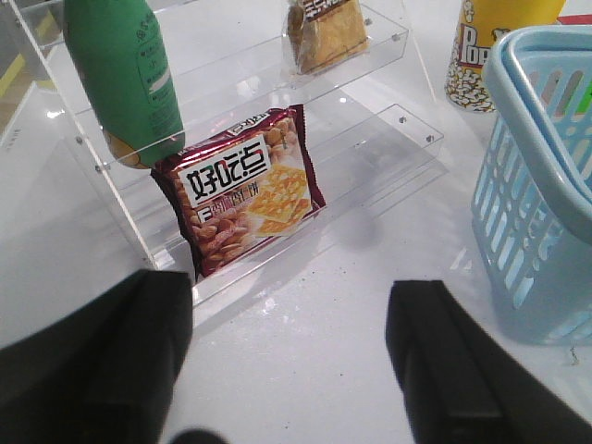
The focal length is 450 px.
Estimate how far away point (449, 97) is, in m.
0.616
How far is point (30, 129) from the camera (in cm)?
58.0
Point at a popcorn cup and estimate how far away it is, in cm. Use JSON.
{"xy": [484, 18], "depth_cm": 50.8}
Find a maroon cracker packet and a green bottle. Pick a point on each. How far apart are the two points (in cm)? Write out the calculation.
Maroon cracker packet: pixel (241, 190), depth: about 39.4 cm
Green bottle: pixel (112, 36), depth: about 30.5 cm
Difference in the image plane: about 12.5 cm
Depth difference = 39.4 - 30.5 = 8.9 cm
Distance = sqrt(difference in the image plane^2 + depth difference^2) = sqrt(12.5^2 + 8.9^2) = 15.3 cm
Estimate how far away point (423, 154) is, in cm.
54.9
